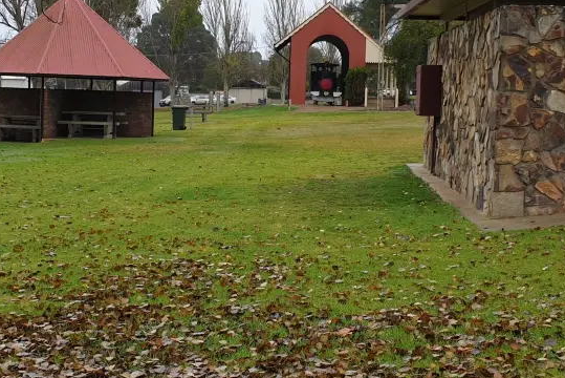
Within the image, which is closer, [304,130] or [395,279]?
[395,279]

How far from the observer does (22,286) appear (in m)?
9.00

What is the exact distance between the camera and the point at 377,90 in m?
48.7

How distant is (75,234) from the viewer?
38.7 ft

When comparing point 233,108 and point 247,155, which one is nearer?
point 247,155

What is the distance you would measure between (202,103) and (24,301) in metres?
62.7

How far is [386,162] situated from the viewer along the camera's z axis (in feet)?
63.1

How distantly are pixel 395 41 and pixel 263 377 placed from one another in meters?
37.0

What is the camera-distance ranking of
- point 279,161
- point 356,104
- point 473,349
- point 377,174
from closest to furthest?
1. point 473,349
2. point 377,174
3. point 279,161
4. point 356,104

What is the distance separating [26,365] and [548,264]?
17.0ft

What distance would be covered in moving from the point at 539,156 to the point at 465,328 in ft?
16.4

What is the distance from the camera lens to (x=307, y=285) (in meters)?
8.62

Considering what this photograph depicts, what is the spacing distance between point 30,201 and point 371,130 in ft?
56.9

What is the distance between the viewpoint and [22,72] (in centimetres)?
2680

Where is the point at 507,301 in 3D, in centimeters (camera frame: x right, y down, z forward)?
(193, 96, 762)

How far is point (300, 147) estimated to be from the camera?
24586 millimetres

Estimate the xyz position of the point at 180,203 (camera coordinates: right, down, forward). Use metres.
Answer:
(-1.67, 0.23, 14.41)

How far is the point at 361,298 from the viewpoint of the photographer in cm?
804

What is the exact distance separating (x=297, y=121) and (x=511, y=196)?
27625mm

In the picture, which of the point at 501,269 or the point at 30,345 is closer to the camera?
the point at 30,345

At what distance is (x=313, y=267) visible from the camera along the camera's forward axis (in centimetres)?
937

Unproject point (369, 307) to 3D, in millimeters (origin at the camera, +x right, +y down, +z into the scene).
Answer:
(758, 1027, 7737)

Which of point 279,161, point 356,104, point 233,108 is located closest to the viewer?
point 279,161
